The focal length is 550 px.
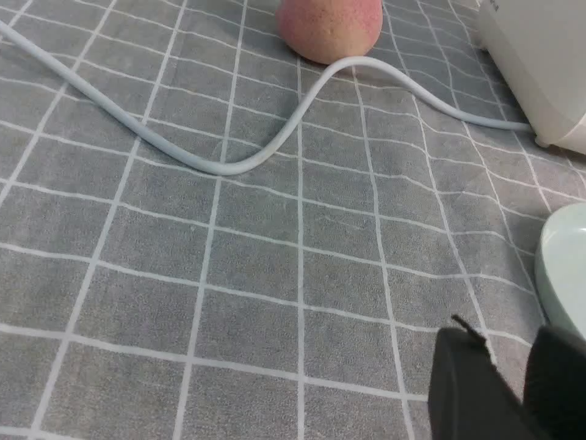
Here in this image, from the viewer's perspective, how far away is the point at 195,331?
22.7cm

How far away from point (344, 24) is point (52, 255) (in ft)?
0.870

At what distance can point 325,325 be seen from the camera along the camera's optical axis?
257 mm

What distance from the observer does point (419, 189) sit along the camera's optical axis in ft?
1.195

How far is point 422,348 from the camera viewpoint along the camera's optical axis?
10.61 inches

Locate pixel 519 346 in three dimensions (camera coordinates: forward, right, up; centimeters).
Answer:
(27.9, 11.4, -6.4)

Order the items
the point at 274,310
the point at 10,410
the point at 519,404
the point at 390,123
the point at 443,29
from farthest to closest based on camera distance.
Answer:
the point at 443,29
the point at 390,123
the point at 274,310
the point at 10,410
the point at 519,404

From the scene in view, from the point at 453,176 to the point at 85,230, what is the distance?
0.251m

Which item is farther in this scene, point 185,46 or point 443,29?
point 443,29

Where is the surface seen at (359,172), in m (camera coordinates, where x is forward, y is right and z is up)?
(0.357, 0.043, 0.031)

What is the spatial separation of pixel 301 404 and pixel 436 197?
18.8cm

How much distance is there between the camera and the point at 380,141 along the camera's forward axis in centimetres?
39.3

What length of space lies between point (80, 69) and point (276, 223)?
15.1 cm

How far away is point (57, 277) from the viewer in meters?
0.222

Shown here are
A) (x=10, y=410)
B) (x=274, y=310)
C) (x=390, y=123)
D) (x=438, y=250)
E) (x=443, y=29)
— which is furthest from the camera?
(x=443, y=29)

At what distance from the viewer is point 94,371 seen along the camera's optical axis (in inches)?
7.88

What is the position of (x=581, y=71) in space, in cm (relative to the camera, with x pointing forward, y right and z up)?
(41.7, 21.5, 11.1)

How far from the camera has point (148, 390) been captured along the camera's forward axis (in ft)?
0.663

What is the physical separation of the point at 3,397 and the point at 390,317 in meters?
0.174

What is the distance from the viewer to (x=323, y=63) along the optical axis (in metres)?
0.429

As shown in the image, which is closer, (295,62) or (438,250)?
(438,250)

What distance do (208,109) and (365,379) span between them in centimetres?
19.2

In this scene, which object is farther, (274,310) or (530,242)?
(530,242)
